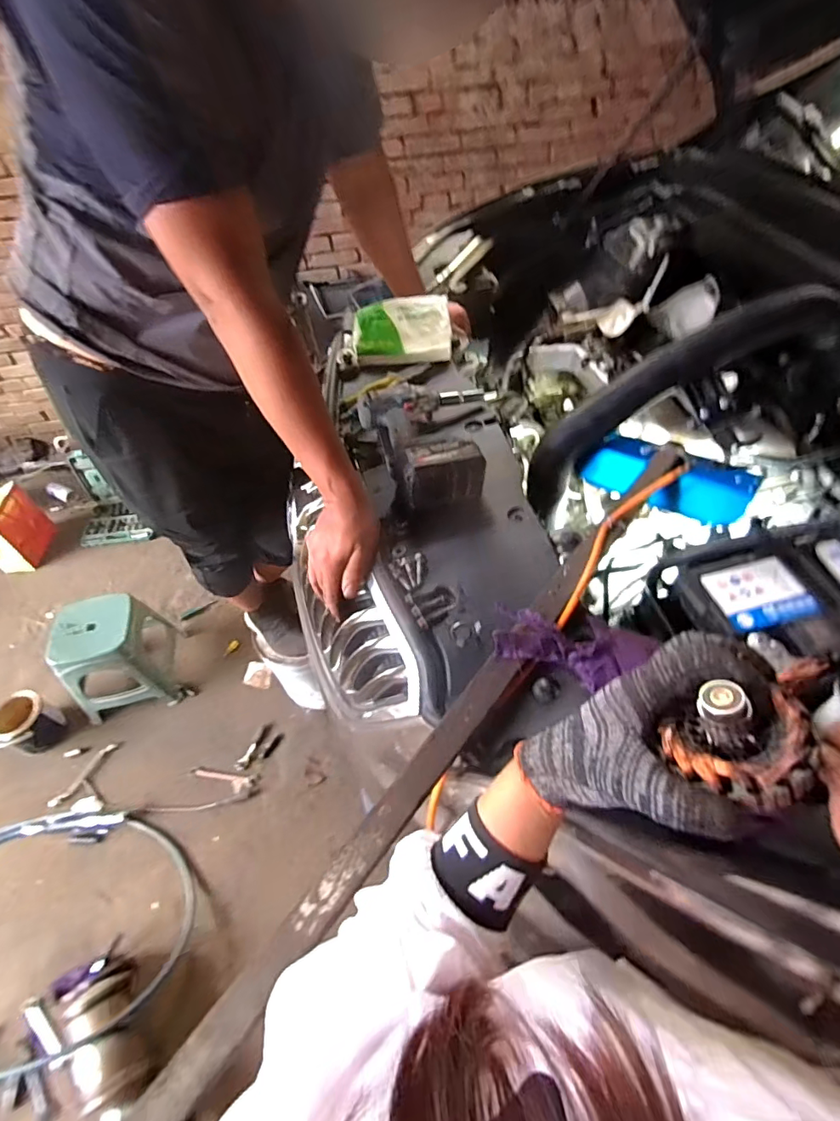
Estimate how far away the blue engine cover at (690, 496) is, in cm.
71.6
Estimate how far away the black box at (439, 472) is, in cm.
67.2
